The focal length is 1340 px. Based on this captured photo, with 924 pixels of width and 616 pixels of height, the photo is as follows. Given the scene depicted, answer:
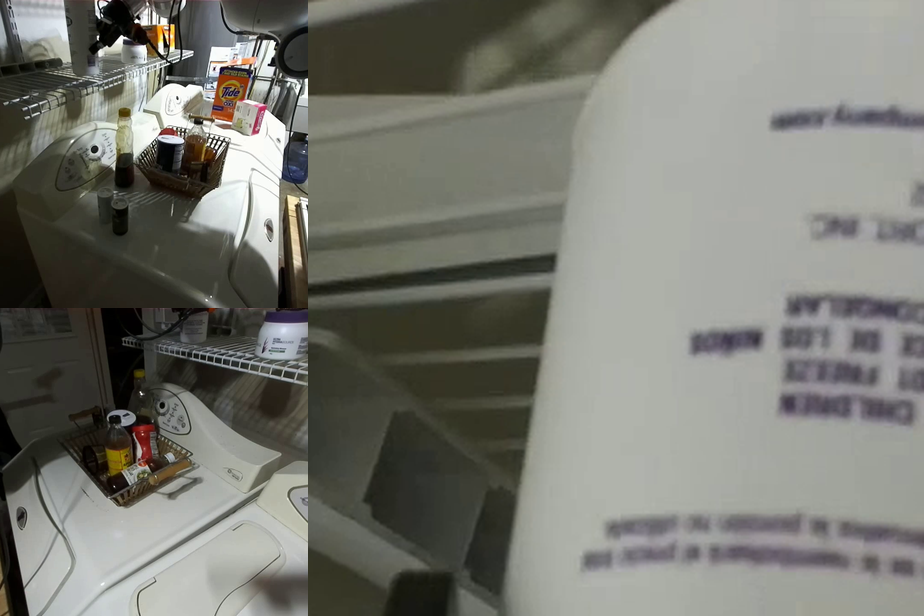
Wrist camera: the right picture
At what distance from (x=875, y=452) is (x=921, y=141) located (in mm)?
34

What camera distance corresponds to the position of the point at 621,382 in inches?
5.43

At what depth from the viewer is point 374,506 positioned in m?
0.297

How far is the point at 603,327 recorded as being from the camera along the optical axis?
14.4cm

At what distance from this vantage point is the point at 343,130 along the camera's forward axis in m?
0.213

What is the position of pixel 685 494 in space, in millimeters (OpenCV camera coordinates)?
(7, 18, 126)

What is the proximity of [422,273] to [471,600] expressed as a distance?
0.115 m

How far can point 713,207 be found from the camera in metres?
0.142

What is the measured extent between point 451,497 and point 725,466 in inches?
7.96

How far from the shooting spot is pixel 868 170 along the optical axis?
5.42 inches

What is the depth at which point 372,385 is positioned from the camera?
0.929 ft

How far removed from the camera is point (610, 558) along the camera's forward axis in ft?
0.419

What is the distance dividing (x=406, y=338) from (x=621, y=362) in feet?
0.486

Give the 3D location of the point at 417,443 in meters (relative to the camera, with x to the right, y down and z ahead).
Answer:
(-0.046, 0.031, 0.303)

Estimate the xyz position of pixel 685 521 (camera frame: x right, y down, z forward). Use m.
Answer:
(0.007, 0.020, 0.125)

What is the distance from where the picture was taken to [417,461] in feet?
1.002
